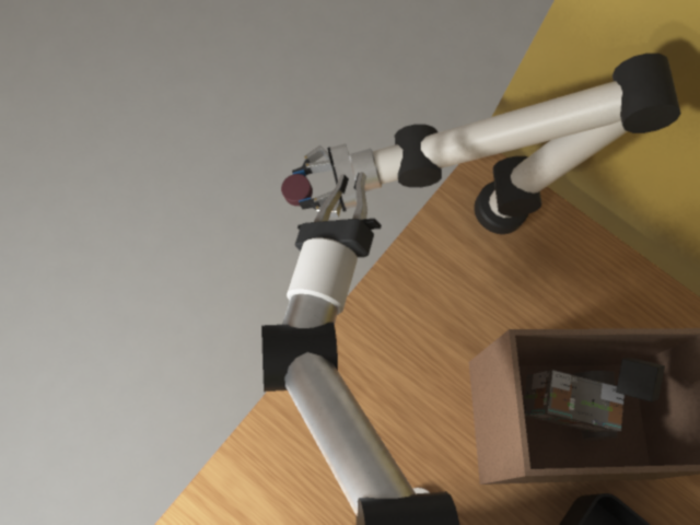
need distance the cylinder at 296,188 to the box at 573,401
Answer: The vector from the cylinder at 296,188 to the box at 573,401 has a length of 0.55 m.
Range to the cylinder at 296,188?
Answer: The range from the camera to the cylinder at 296,188 is 1.19 m.
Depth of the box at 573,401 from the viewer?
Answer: In this image, the depth of the box at 573,401 is roughly 1.05 m.
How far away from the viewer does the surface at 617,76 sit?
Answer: The distance between the lens and the surface at 617,76 is 0.97 m.
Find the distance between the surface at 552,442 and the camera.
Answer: From the lens, the surface at 552,442 is about 1.18 m away.
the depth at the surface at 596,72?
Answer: From where the picture was taken, the surface at 596,72 is about 1.13 m away.
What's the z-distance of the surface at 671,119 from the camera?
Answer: Measured from the camera, the surface at 671,119 is 0.96 m away.
